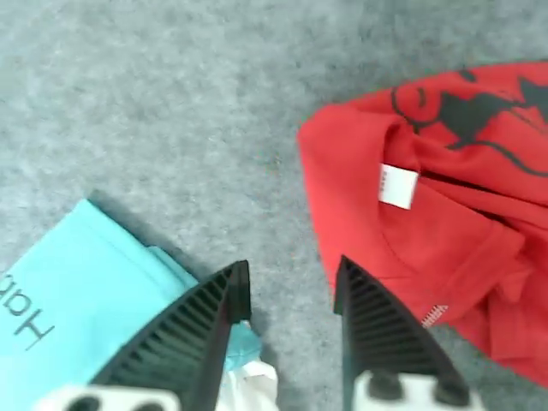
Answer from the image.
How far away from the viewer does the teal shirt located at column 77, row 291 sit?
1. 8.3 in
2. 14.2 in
1
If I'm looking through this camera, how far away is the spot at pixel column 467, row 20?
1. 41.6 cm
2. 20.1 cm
2
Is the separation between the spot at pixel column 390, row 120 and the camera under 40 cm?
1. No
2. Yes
2
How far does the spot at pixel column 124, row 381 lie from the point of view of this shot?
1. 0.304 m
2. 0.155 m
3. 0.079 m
3
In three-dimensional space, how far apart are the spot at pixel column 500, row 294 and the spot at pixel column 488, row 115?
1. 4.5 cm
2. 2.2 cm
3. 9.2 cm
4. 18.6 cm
3
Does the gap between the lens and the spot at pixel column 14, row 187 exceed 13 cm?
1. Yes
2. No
1
